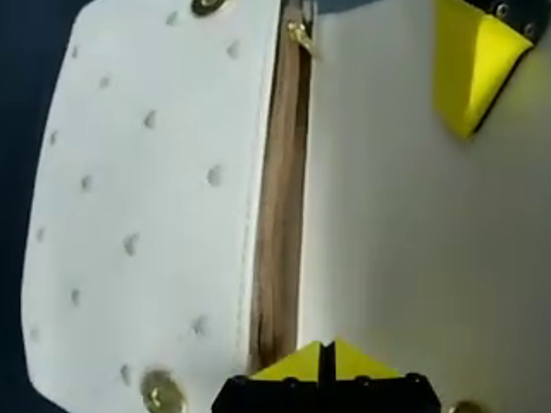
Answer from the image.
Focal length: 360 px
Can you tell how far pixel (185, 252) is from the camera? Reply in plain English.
Depth: 11.4 cm.
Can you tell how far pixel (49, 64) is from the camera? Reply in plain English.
Depth: 19.1 cm.
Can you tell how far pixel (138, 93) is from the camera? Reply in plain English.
Depth: 13.1 cm.
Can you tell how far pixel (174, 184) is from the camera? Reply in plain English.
Depth: 11.9 cm.
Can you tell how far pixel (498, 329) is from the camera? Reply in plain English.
Depth: 7.9 cm.
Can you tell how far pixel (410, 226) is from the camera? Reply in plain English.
Depth: 11.4 cm.
